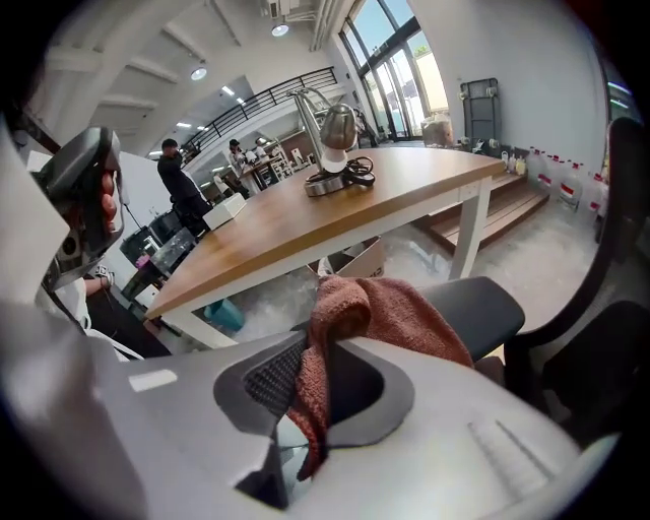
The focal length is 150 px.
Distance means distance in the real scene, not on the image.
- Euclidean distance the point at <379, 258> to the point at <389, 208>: 724 millimeters.
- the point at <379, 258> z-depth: 910 millimeters.
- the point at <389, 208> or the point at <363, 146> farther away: The point at <363, 146>.
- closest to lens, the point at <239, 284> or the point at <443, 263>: The point at <239, 284>.
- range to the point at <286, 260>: 255 millimeters.
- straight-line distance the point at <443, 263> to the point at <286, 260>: 1090 millimeters.
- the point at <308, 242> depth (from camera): 238 millimeters.
